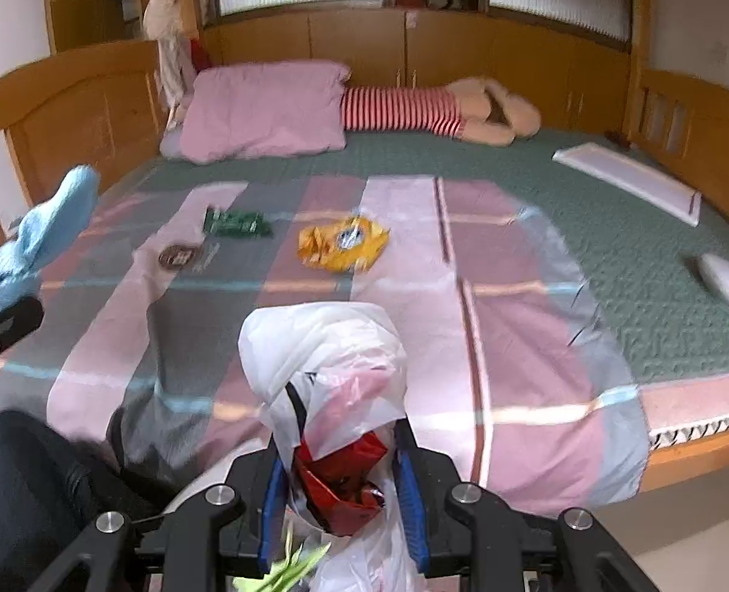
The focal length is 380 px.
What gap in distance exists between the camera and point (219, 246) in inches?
23.58

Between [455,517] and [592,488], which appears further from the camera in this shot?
[592,488]

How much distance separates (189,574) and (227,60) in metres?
1.736

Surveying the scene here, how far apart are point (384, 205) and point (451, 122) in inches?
24.68

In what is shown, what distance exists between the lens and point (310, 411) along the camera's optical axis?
93 mm

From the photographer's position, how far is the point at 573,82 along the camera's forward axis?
1287 millimetres

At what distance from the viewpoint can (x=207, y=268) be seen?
54.6cm

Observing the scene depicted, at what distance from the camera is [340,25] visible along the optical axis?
1.238m

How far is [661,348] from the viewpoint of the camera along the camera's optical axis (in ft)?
1.300

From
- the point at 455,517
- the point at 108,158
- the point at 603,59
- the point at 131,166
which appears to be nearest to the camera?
the point at 455,517

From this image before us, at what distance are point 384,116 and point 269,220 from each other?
69.0 centimetres

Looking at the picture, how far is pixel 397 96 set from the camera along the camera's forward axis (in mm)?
1136

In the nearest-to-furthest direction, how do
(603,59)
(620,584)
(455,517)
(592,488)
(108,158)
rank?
1. (620,584)
2. (455,517)
3. (592,488)
4. (108,158)
5. (603,59)

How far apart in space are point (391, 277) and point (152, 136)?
1.058 meters

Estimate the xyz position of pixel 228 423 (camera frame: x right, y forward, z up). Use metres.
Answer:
(-0.131, 0.333, -0.122)

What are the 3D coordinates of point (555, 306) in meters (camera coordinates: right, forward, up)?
(0.255, 0.458, -0.009)

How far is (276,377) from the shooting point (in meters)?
0.099

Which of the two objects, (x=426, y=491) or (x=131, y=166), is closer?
(x=426, y=491)

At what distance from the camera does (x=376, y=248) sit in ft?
1.709

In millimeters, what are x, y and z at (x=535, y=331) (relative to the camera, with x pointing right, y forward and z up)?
(205, 419, -40)

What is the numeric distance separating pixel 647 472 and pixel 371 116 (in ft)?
3.834

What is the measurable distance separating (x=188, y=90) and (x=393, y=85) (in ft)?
2.662

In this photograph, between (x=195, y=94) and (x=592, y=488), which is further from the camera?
(x=195, y=94)
